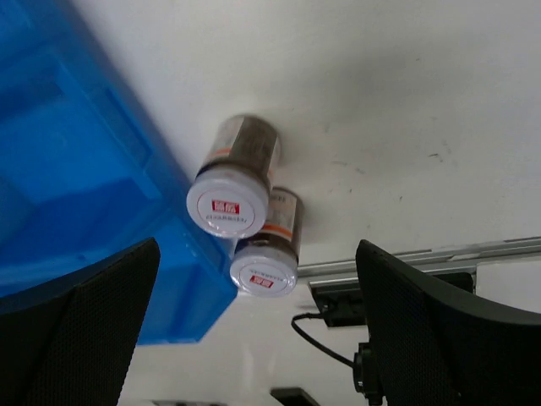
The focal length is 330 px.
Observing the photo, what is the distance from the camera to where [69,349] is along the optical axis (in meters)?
0.084

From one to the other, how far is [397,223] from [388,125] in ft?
0.397

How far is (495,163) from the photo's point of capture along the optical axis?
0.295m

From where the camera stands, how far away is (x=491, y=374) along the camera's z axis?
0.060m

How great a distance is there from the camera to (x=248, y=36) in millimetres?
251

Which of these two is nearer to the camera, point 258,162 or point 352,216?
point 258,162

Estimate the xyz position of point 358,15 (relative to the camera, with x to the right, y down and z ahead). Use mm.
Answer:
(62, -136, 232)

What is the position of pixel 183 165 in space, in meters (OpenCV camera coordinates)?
(-0.091, -0.044, 0.345)

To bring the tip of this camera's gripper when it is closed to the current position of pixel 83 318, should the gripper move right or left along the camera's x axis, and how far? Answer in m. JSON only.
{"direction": "left", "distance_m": 0.045}

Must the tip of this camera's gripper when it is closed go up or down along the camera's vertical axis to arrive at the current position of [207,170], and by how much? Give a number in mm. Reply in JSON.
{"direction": "up", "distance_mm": 44}

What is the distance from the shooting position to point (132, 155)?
280 millimetres

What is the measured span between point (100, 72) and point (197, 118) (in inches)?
3.37

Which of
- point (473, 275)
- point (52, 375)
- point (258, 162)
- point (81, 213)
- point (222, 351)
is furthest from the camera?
point (222, 351)

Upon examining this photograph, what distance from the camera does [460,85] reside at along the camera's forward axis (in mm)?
254

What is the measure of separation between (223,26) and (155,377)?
816 mm

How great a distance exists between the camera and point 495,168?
11.73 inches

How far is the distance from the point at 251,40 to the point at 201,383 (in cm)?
77.7

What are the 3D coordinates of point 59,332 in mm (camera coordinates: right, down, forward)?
(-52, 30, 80)

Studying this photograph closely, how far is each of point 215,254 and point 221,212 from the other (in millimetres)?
134

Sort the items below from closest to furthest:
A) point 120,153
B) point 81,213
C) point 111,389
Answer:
1. point 111,389
2. point 120,153
3. point 81,213

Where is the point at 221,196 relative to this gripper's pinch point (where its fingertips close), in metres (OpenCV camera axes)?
(-0.029, -0.025, 0.089)

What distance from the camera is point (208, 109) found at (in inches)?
11.73

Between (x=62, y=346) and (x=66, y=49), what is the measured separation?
22.8 cm

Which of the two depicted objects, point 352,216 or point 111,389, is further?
point 352,216

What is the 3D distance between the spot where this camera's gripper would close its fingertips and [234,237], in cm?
11.9

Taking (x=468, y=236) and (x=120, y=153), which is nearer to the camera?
(x=120, y=153)

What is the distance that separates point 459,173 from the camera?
30.6cm
